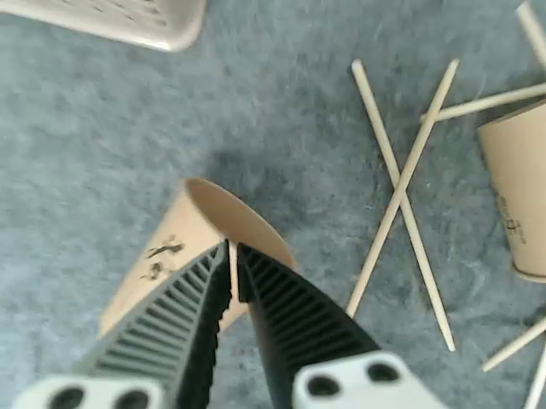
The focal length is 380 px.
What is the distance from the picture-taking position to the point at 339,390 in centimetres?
7.2

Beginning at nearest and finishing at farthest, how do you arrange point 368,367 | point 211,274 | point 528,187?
point 368,367, point 211,274, point 528,187

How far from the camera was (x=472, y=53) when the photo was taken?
23.4cm

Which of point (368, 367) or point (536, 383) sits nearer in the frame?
point (368, 367)

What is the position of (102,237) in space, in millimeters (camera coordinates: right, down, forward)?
(-101, 19, 232)

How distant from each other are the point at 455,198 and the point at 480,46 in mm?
93

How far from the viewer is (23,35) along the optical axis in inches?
8.81

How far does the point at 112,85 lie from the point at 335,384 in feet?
0.702

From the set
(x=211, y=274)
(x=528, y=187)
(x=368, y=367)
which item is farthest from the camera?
(x=528, y=187)

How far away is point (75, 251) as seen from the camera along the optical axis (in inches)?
9.14

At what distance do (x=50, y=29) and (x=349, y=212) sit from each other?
0.206 m

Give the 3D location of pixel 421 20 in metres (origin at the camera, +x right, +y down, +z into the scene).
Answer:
(0.090, -0.111, 0.232)

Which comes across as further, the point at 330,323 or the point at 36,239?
the point at 36,239

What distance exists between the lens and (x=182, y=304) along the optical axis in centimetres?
9.9

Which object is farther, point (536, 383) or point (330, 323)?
point (536, 383)

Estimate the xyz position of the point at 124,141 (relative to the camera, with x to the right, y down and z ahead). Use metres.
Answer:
(-0.087, -0.038, 0.229)

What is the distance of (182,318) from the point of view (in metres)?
0.095

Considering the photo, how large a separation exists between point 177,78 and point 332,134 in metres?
0.098

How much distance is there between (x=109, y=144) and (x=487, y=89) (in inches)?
9.06

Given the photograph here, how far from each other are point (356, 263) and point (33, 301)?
19.7 cm

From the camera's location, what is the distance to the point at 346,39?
0.759 feet

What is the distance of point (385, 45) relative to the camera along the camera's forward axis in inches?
9.14

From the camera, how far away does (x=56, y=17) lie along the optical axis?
0.697ft
